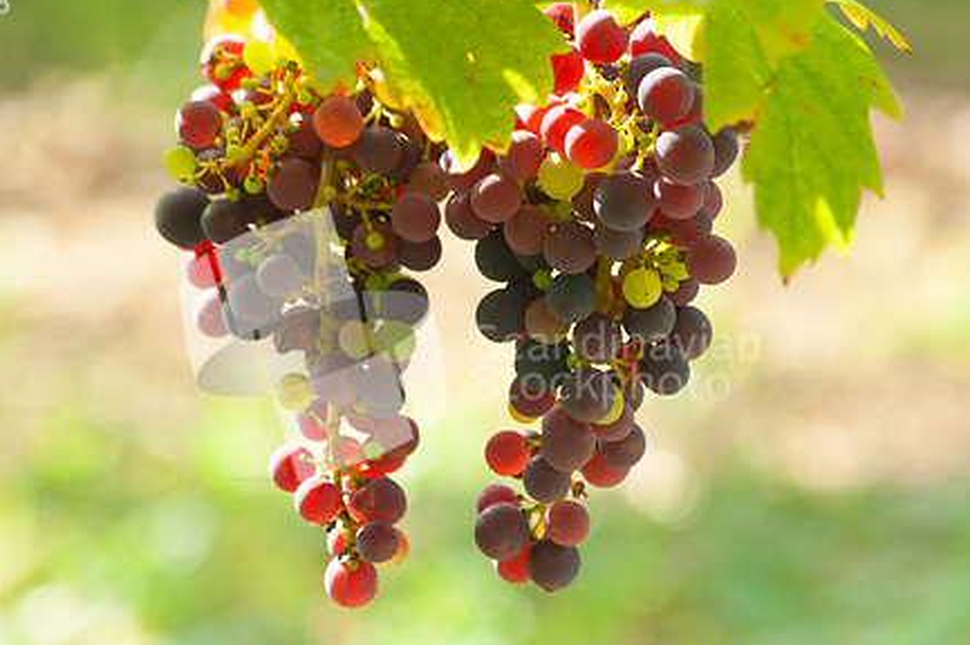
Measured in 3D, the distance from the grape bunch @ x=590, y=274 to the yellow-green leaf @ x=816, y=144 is 7.4 centimeters.
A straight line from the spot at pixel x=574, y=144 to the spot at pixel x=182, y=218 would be 12.3 centimeters long.
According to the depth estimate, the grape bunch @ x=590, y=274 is 32.1 centimeters from the camera.
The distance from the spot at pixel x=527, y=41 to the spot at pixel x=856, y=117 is 9.3 centimeters.
